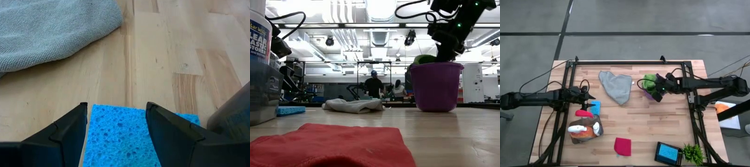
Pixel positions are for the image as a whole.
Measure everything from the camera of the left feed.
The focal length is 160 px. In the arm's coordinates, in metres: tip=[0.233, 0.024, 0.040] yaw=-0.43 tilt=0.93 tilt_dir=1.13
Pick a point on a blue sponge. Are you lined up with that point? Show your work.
Blue sponge: at (133, 135)
Going straight down, the gripper lands at: (113, 127)
Error right in the picture ≈ 0.018 m
Error up in the picture ≈ -0.007 m
Picture right, in the arm's axes = (cos(yaw), sin(yaw)) = (cos(-0.43), sin(-0.43)) = (0.909, -0.417)
Picture up, in the arm's axes = (-sin(yaw), cos(yaw)) = (0.417, 0.909)
Move = error right * picture right + error up * picture up = 0.018 * (0.909, -0.417) + (-0.007) * (0.417, 0.909) = (0.013, -0.014) m
New position = tip + move = (0.233, 0.024) + (0.013, -0.014) = (0.246, 0.010) m
Distance to move = sqrt(0.013^2 + (-0.014)^2) = 0.019 m
Lined up (within 0.02 m)? 0.019 < 0.02, so yes
